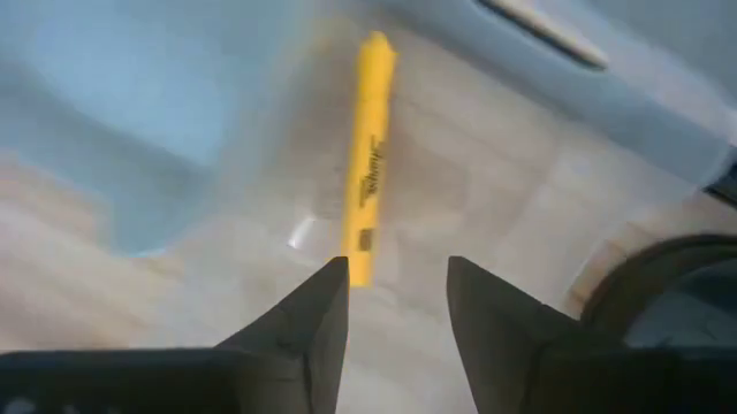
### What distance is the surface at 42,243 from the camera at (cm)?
22.2 centimeters

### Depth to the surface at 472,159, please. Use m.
0.199 meters

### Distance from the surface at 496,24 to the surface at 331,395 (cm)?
14.5 centimeters

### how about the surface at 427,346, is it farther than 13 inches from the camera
no

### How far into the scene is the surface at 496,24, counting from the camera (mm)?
148 millimeters

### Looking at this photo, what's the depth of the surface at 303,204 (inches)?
8.2 inches

